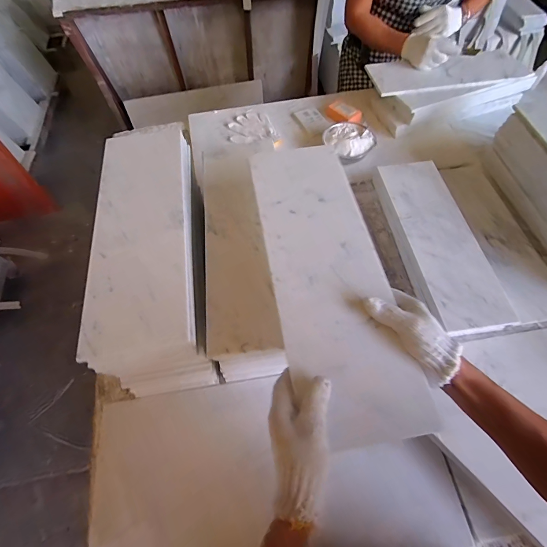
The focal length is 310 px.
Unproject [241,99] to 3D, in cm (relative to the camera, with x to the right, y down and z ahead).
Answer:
(-19.3, -103.6, 182.3)

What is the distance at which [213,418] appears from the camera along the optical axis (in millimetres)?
603

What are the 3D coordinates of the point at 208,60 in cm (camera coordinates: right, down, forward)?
(-36.6, -119.7, 172.3)

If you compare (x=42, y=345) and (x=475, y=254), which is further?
(x=42, y=345)

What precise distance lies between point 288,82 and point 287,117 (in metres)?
1.09

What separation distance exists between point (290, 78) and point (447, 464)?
6.527ft

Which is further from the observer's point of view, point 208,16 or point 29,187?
point 29,187

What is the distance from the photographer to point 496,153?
808 millimetres

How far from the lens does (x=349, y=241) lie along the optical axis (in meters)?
0.44

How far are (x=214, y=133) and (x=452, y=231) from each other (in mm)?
744

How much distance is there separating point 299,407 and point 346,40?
1.32 m

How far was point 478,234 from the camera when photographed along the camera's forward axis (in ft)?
2.47

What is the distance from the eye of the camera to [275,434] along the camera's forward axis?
314 millimetres

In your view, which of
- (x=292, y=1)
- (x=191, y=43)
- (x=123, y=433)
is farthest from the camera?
(x=191, y=43)

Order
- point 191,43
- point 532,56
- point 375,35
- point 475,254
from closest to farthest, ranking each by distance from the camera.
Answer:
point 475,254 → point 375,35 → point 191,43 → point 532,56

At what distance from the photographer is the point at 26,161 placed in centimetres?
196.7

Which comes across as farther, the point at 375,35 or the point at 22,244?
the point at 22,244

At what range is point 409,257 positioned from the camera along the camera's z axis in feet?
2.26

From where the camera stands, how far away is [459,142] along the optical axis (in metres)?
0.90

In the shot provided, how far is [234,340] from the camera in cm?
46.0

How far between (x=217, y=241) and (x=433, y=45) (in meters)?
0.87

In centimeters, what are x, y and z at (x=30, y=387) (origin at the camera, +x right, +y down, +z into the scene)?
(-114.1, 53.7, 143.7)

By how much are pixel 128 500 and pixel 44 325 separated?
4.357 ft
